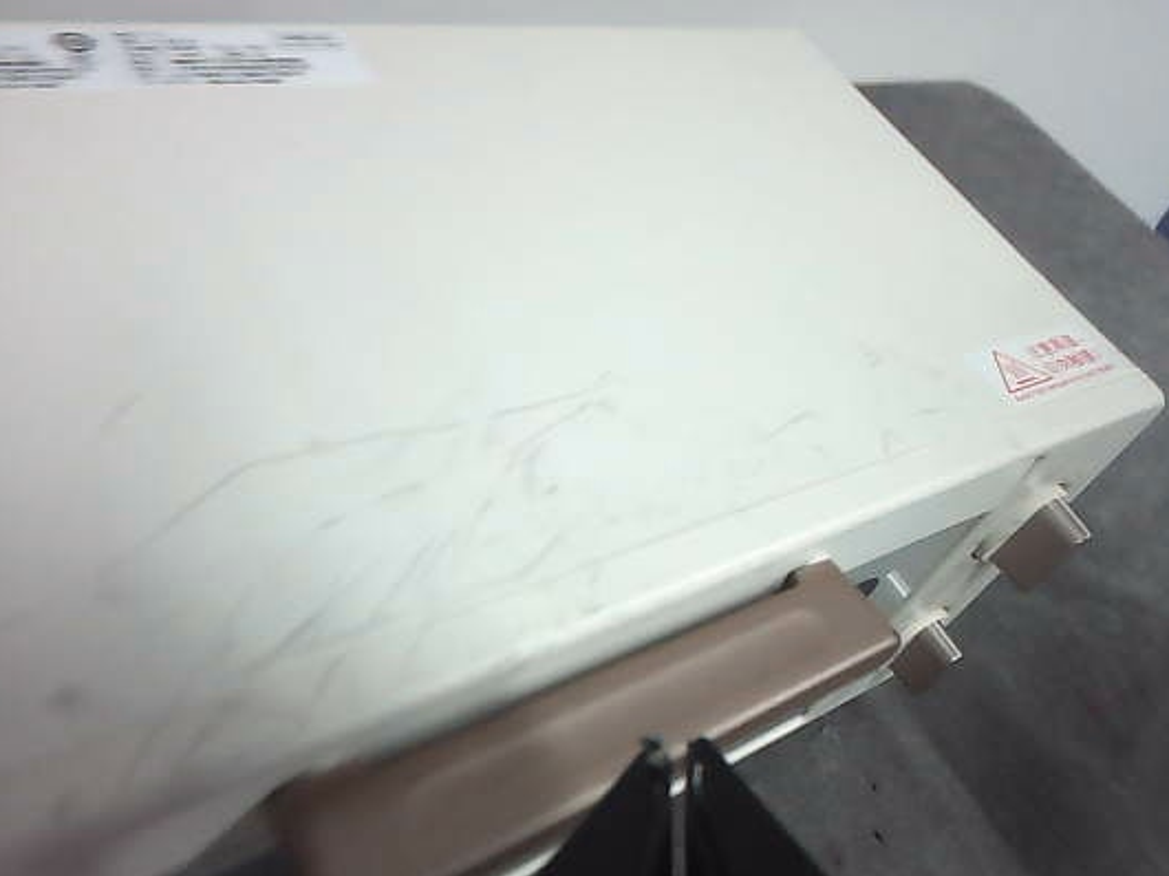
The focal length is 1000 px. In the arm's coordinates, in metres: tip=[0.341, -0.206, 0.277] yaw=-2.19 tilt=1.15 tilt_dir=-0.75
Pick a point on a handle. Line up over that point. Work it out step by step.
Handle: at (554, 764)
Where the gripper would land: (608, 872)
Gap right in the picture ≈ -0.009 m
Gap up in the picture ≈ 0.026 m
Picture right, in the arm's axes = (cos(yaw), sin(yaw)) = (cos(-2.19), sin(-2.19)) = (-0.580, -0.814)
Picture up, in the arm's axes = (-sin(yaw), cos(yaw)) = (0.814, -0.580)
Move = gap right × picture right + gap up × picture up = -0.009 × (-0.580, -0.814) + 0.026 × (0.814, -0.580) = (0.026, -0.008) m
Goal = tip + move = (0.341, -0.206) + (0.026, -0.008) = (0.367, -0.214) m
Length of the move = √(0.026² + (-0.008)²) = 0.027 m
Lined up already (within 0.02 m)? 0.027 ≥ 0.02, so no
